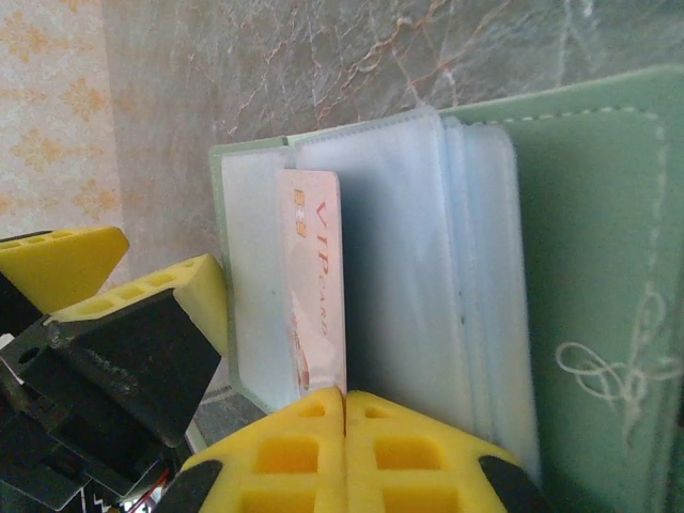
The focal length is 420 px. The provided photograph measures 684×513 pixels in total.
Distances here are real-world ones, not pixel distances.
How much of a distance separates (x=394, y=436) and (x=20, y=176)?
0.671 meters

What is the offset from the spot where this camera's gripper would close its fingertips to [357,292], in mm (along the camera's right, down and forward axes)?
(2, -26, 0)

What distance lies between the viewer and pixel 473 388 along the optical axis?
0.069 m

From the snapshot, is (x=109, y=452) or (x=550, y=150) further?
(x=109, y=452)

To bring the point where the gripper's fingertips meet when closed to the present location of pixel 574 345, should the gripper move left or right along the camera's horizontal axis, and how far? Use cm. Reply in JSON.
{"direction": "right", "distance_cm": 3.3}

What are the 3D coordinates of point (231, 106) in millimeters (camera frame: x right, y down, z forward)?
(-48, -61, 173)

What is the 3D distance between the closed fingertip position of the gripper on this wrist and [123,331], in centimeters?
8.0

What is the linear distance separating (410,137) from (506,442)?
53 millimetres

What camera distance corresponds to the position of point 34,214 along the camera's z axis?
56.9 cm

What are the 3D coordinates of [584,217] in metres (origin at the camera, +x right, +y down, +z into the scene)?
(0.033, -0.005, 0.058)

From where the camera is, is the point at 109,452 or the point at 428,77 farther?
the point at 109,452

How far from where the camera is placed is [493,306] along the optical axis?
6.5 centimetres

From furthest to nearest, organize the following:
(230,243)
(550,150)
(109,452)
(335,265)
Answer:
(230,243) → (109,452) → (335,265) → (550,150)

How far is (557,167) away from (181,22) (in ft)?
0.768

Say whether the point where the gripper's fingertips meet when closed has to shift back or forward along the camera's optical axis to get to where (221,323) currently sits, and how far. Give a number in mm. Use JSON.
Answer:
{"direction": "forward", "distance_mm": 69}

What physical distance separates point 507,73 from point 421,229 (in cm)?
2.8

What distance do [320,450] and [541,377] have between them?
0.123 ft

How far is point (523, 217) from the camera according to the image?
0.066m

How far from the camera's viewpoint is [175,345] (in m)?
0.145

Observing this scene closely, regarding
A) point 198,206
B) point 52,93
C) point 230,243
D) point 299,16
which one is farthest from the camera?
point 52,93

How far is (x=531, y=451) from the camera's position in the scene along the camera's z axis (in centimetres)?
6.4

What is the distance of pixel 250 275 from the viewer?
15.5 cm

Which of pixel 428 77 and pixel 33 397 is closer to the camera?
pixel 428 77

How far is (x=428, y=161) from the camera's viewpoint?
2.73 inches

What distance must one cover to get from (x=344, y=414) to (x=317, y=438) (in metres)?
0.010

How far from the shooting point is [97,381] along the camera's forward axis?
128mm

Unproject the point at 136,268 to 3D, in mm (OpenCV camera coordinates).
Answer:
(-270, 20, 535)
